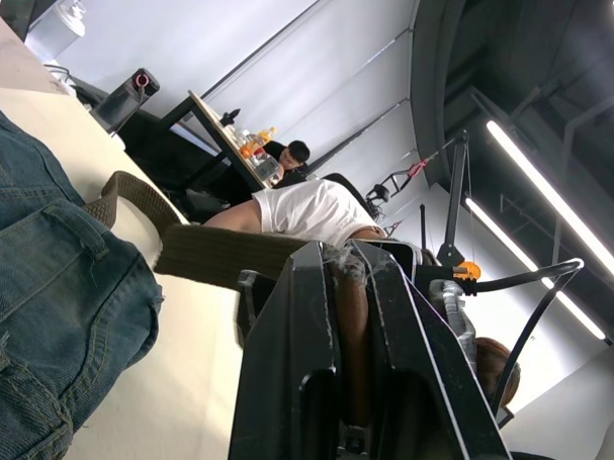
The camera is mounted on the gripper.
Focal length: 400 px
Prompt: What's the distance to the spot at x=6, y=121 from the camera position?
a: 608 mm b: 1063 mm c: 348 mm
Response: c

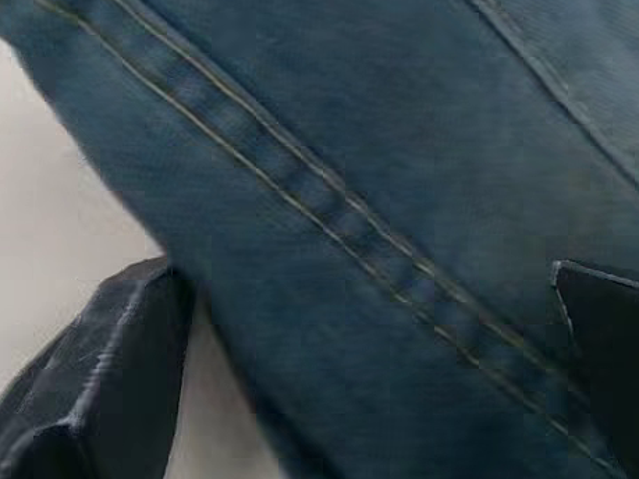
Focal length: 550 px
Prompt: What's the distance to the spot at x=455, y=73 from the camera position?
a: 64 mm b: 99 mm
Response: b

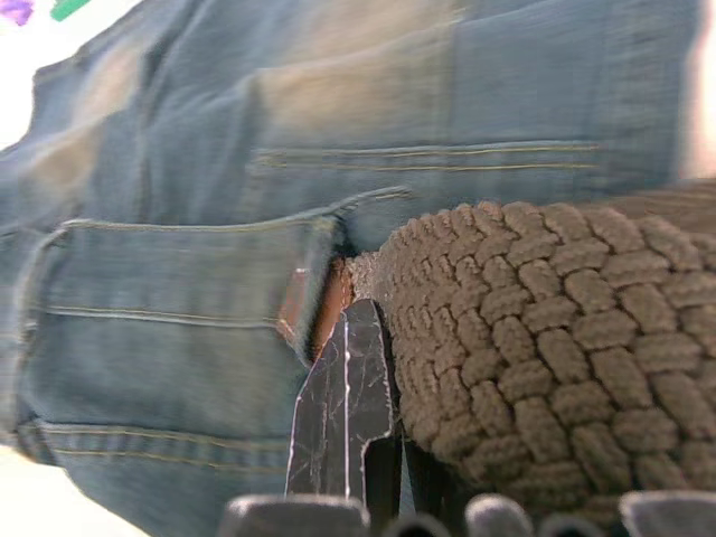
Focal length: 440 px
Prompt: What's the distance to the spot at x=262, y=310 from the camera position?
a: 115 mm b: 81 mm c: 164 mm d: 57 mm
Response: c

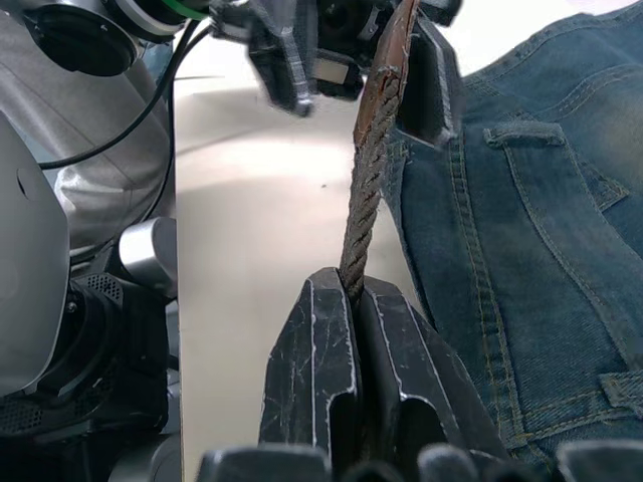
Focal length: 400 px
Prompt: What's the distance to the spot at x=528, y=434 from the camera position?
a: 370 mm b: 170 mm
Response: b

